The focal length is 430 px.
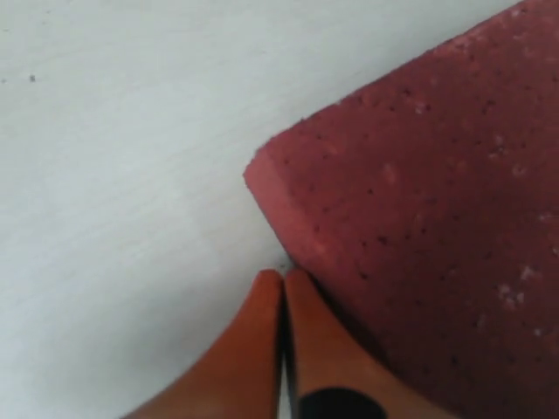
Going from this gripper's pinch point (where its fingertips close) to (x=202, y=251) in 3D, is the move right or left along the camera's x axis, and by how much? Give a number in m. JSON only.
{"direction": "left", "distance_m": 0.026}

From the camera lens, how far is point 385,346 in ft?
0.314

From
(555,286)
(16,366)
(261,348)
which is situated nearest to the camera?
(261,348)

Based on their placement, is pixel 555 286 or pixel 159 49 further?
pixel 159 49

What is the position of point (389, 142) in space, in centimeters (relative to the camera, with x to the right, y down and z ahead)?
(2.7, -1.2, 10.4)

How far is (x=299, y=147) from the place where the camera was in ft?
0.340

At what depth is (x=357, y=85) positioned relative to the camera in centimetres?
15.4

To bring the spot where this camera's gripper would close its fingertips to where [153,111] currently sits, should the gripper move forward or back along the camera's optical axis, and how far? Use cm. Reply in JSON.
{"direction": "forward", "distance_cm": 2.2}

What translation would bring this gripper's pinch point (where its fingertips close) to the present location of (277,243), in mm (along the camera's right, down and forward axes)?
(-2, -14, 23)

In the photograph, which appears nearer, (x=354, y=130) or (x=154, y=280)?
(x=354, y=130)

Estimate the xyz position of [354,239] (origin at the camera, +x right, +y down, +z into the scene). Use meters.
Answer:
(0.018, 0.011, 0.099)

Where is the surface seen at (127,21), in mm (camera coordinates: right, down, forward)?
(-50, -56, 144)

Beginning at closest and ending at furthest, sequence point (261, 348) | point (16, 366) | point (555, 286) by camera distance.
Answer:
point (261, 348) → point (555, 286) → point (16, 366)

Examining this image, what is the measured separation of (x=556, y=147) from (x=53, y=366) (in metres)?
0.150

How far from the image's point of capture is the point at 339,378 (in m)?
0.068

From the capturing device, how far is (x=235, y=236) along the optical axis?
141 mm

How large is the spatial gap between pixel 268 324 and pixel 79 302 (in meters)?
0.073

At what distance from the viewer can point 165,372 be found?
13.2cm

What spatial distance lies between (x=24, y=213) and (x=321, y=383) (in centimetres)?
10.8

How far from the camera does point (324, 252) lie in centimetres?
10.0

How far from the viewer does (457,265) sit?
0.328 ft

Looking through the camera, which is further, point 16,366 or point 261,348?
point 16,366

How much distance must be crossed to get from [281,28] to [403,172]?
0.257 feet

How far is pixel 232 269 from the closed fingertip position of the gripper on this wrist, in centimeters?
2.6

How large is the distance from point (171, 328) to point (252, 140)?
0.215 feet

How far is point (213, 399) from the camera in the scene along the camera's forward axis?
2.45 inches

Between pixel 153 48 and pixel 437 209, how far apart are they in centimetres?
10.4
